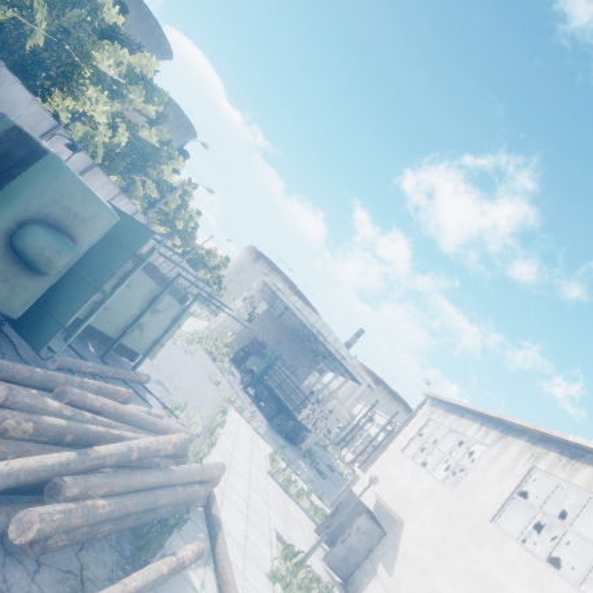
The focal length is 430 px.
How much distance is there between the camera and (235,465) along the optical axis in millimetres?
16405

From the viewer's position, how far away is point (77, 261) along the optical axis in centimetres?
989

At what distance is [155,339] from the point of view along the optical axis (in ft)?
48.3

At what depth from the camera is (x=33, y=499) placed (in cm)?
648

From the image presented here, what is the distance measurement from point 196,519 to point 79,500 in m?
4.81

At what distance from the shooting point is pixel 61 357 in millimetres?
9381

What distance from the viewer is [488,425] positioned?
630 inches

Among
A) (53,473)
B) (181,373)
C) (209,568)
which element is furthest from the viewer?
(181,373)

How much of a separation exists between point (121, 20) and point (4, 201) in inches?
408

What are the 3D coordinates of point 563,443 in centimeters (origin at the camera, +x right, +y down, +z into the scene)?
(783, 425, 1214)

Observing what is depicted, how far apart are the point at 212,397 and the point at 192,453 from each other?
9.79 meters

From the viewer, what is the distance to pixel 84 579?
610cm

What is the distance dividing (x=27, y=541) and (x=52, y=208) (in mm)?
5392

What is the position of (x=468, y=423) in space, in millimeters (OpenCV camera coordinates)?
(7101, 5127, 17289)

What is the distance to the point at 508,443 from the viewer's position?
14267 millimetres

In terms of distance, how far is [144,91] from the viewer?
16284 millimetres

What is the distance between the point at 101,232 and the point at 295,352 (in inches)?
1984

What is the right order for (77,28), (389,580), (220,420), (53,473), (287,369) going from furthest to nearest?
(287,369)
(220,420)
(389,580)
(77,28)
(53,473)

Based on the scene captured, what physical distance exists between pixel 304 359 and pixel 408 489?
41.6 m

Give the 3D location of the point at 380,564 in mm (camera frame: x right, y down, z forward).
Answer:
(2923, 9002, 14906)

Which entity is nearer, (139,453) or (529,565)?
(139,453)

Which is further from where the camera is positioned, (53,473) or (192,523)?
(192,523)

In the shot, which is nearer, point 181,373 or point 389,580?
point 389,580
